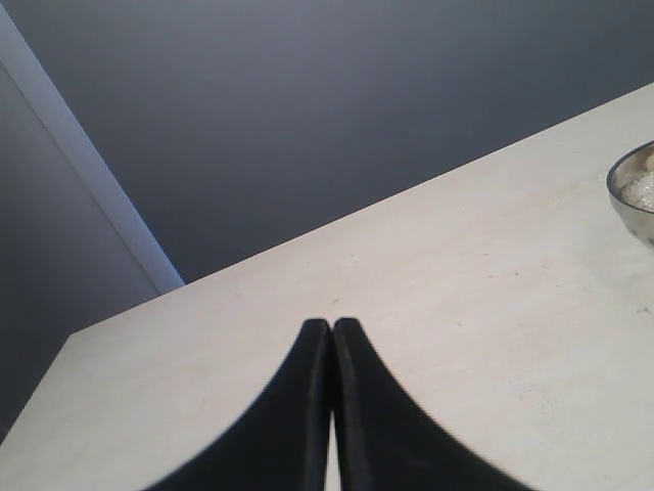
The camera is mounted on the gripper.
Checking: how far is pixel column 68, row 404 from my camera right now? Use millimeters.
around 582 mm
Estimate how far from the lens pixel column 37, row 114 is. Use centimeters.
around 89.4 cm
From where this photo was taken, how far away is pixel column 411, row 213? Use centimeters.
around 64.8 cm
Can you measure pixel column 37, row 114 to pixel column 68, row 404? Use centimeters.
around 55.0 cm
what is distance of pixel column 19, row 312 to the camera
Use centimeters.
around 99.2 cm
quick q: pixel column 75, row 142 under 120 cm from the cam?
yes
